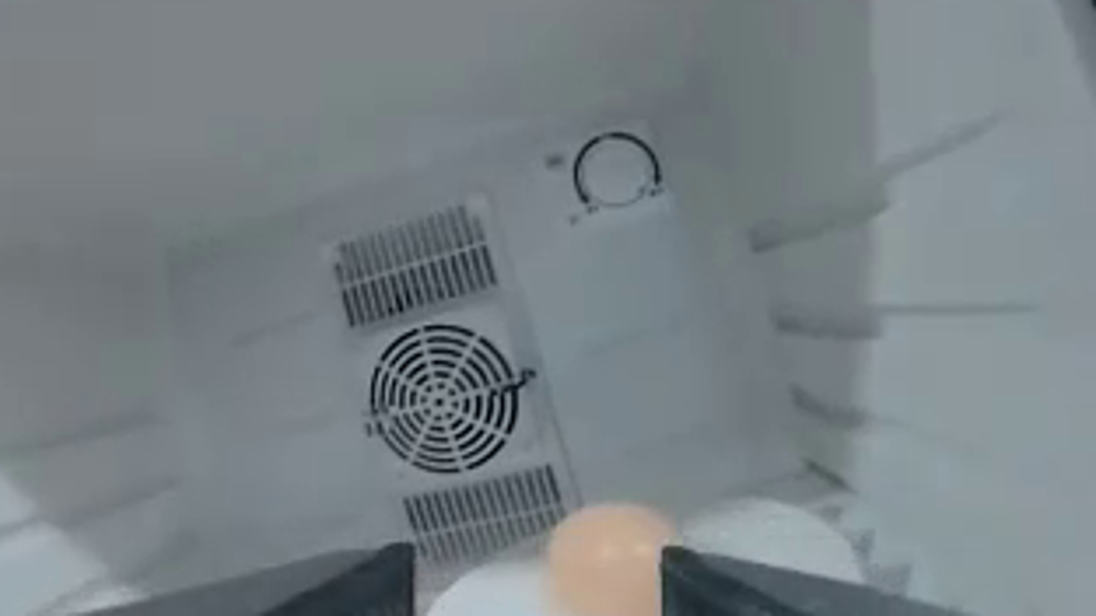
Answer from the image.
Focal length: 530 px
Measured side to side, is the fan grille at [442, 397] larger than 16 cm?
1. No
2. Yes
1
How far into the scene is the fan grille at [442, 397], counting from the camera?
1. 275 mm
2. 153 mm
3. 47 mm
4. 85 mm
1
